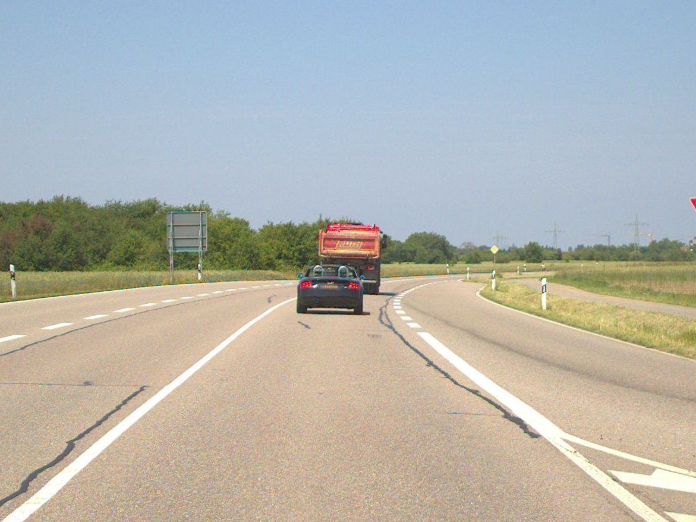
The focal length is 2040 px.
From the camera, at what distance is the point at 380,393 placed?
22.1m

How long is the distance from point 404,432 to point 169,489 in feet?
14.8

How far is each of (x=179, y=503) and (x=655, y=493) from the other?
125 inches

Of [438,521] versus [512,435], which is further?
[512,435]

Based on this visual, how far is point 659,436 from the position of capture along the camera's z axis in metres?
17.7

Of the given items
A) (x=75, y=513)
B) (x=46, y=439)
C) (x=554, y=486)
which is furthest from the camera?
(x=46, y=439)

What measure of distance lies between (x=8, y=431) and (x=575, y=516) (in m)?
6.26

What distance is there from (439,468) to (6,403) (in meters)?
6.41

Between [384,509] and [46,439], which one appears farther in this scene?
[46,439]

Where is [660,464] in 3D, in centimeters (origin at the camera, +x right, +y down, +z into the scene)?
(233, 151, 1513)

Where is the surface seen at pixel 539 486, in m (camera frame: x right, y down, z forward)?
(1.28, 1.49, 13.58)

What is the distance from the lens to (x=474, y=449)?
16.0 meters

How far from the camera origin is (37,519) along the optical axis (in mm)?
11462

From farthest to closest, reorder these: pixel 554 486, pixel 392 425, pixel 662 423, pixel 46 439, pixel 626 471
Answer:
1. pixel 662 423
2. pixel 392 425
3. pixel 46 439
4. pixel 626 471
5. pixel 554 486

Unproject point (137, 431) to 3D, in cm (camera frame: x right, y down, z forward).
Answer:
(-176, 141, 1696)

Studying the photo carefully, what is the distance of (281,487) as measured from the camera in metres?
13.2

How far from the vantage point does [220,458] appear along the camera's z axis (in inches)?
589

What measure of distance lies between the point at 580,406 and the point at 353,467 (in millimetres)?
6908

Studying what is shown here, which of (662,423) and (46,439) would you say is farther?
(662,423)

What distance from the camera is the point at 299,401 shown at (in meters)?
20.7

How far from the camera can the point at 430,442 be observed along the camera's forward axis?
16.5 m

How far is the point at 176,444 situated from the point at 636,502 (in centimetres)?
443

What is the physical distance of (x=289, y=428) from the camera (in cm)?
1740
